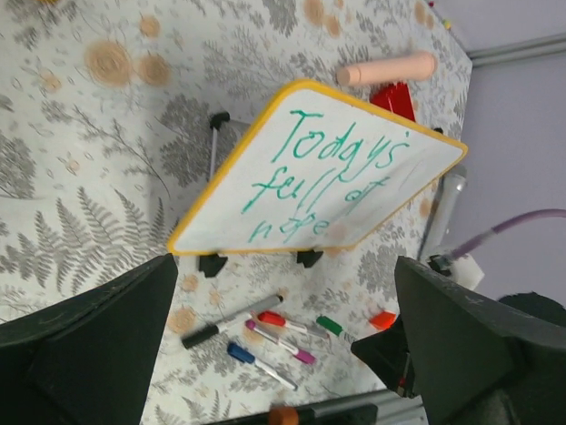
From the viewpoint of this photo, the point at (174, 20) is 37.9cm away.
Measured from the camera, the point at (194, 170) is 40.6cm away.
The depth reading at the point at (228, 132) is 43.2cm.
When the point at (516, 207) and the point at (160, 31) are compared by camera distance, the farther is the point at (516, 207).
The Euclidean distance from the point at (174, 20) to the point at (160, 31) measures 2.0cm.
